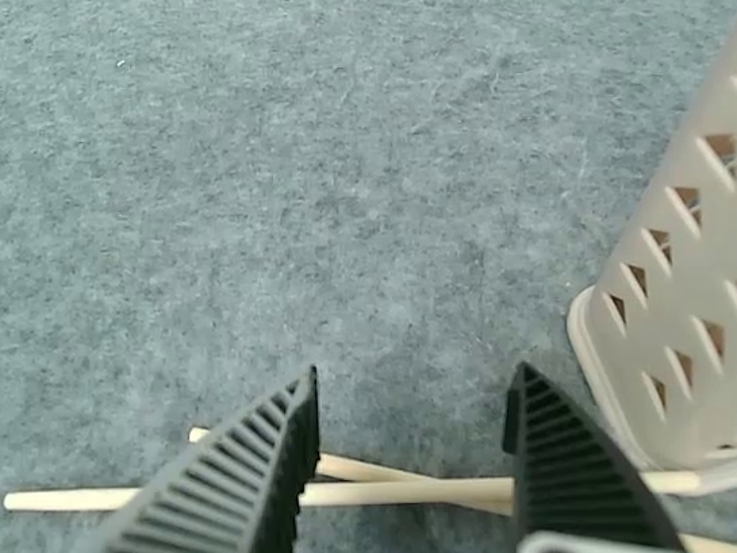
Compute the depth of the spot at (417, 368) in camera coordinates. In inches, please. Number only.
7.4
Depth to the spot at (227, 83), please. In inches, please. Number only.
9.0
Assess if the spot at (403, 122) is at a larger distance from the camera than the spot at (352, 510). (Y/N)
Y
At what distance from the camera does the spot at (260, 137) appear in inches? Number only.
8.7
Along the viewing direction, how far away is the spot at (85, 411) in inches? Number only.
7.0
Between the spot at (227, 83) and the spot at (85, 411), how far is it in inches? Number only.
4.9
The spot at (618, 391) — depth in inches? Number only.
6.9
